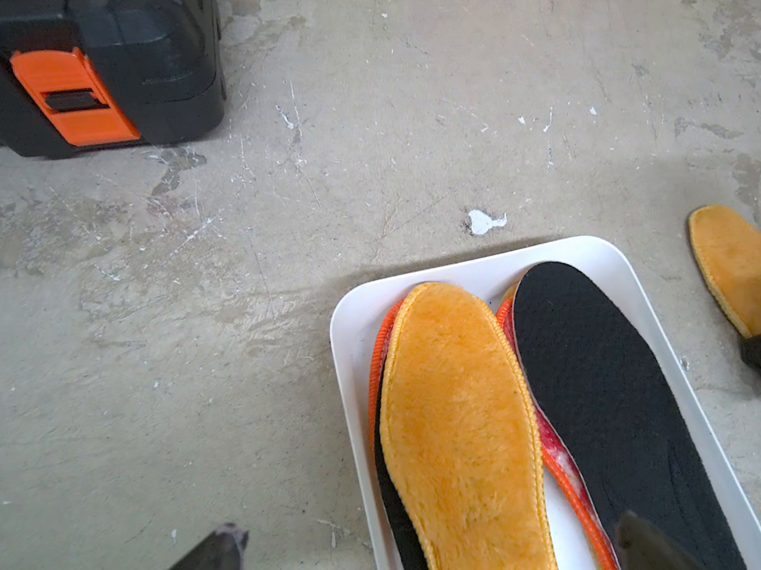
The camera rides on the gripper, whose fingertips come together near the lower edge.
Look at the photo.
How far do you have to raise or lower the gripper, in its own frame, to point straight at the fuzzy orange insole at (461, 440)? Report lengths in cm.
Down 5.0 cm.
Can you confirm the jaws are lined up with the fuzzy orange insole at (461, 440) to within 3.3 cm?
No.
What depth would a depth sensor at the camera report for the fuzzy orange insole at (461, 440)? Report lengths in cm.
19.8 cm.
